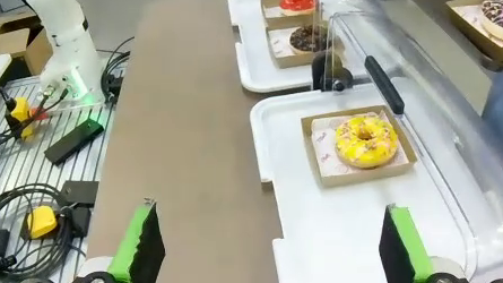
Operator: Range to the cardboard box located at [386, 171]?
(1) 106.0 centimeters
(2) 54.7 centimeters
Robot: (2)
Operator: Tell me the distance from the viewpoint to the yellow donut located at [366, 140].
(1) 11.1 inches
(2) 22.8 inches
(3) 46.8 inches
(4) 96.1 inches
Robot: (2)
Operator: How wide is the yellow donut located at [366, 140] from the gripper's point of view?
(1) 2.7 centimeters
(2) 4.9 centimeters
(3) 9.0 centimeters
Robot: (3)
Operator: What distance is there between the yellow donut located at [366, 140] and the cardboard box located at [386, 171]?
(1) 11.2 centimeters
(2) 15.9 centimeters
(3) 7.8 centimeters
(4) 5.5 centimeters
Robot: (4)
